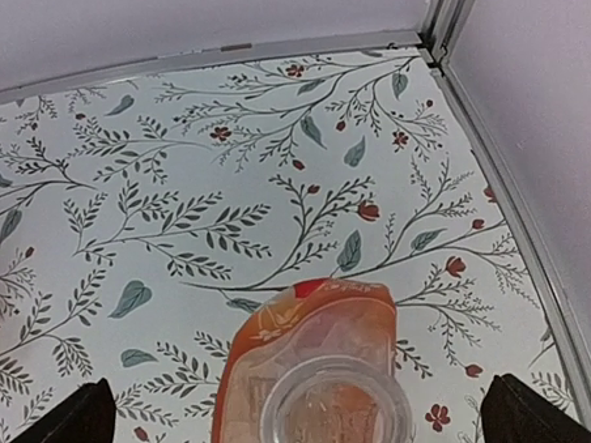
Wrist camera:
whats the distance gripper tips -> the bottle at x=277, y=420 Around 0.9 inches, I'd say.
